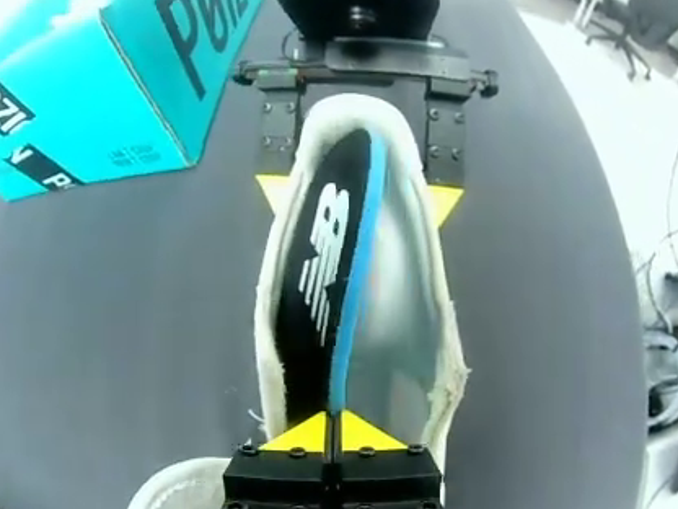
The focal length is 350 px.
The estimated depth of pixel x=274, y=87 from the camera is 17.3 centimetres.
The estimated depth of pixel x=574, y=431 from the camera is 17.7 centimetres.
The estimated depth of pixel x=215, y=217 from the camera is 23.8 centimetres.
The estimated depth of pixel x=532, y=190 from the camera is 24.8 centimetres.
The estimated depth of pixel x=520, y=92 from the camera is 29.5 centimetres.
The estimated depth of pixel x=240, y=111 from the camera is 27.8 centimetres.
